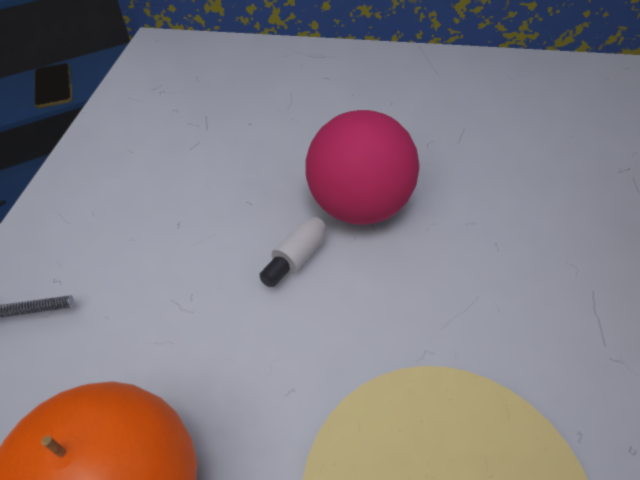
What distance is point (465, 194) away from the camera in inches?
11.21

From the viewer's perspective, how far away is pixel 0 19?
6.220 ft

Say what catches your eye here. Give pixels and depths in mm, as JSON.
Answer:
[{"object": "plug", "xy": [294, 250], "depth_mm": 242}, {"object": "ball", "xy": [362, 167], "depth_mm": 230}]

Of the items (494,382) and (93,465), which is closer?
(93,465)

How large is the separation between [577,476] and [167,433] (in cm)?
14.5

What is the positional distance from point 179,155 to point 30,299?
0.379 ft

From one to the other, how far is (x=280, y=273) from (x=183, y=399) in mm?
69

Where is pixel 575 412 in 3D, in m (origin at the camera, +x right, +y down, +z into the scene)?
(0.102, 0.069, 0.205)

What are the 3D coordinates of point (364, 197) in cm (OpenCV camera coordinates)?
(2.0, -1.9, 23.5)

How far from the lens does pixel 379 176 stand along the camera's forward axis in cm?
23.1

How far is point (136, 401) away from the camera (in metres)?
0.160

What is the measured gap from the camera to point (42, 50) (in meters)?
1.751

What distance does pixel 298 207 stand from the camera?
0.280m

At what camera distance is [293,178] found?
295 millimetres

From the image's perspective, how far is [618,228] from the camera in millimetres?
267

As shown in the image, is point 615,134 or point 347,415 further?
point 615,134

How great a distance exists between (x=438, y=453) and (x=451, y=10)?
305mm

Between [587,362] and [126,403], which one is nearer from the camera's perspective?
[126,403]
